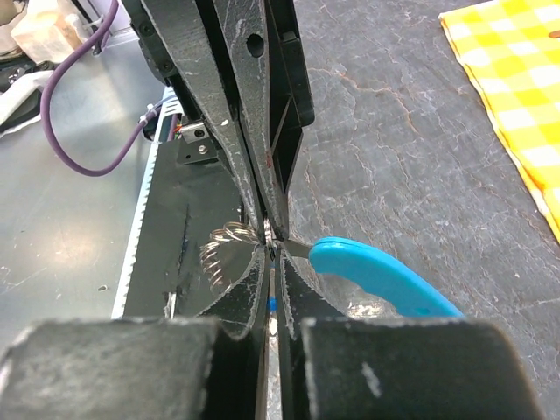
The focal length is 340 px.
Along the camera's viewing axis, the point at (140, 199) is 15.7 in out.
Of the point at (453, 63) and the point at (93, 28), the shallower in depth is the point at (453, 63).
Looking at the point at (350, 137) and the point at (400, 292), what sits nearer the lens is the point at (400, 292).
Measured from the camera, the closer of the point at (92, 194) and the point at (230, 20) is the point at (230, 20).
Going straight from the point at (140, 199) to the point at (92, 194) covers 3.1 in.
